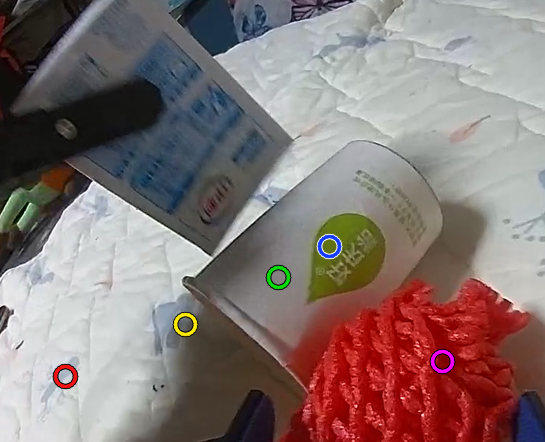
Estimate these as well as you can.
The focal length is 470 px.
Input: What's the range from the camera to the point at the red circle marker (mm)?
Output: roughly 301 mm
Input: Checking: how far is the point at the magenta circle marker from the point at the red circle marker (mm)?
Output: roughly 289 mm
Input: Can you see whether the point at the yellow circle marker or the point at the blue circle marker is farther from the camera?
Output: the point at the yellow circle marker
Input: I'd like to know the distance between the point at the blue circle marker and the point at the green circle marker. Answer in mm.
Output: roughly 19 mm
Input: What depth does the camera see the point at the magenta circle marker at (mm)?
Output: roughly 99 mm
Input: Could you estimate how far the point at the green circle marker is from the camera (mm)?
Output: roughly 142 mm
